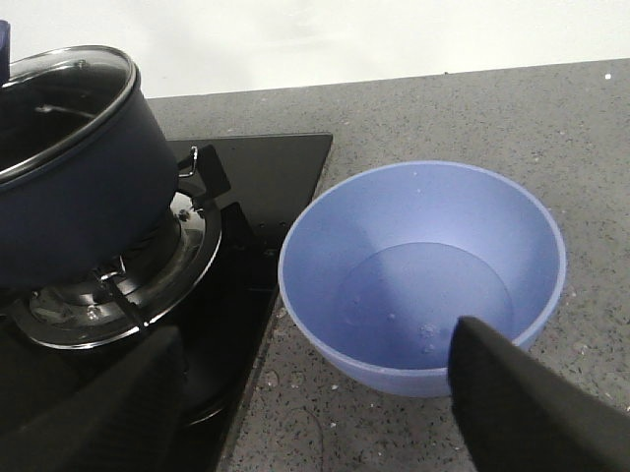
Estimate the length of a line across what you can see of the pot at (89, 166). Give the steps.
Physical size ≈ 16.1 cm
Edges: (89, 46), (89, 270)
Size in the image = 270 − 46 = 224 px
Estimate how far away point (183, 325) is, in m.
0.34
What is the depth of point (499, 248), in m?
0.30
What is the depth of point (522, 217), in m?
0.28
